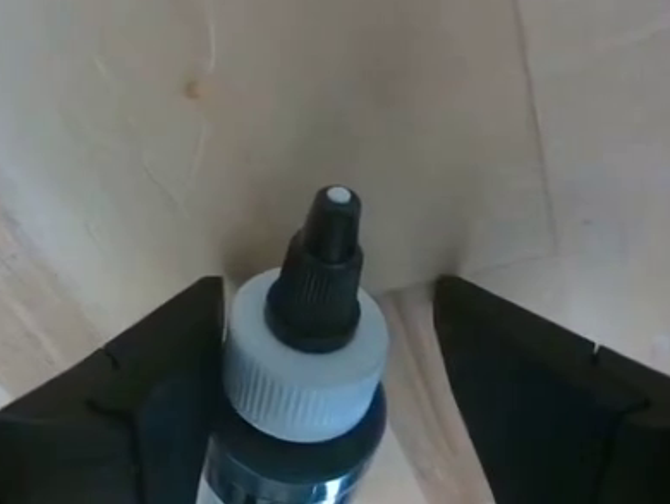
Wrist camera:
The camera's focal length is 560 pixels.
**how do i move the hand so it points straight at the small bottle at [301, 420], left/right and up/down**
0.7 centimeters to the left, 0.3 centimeters down

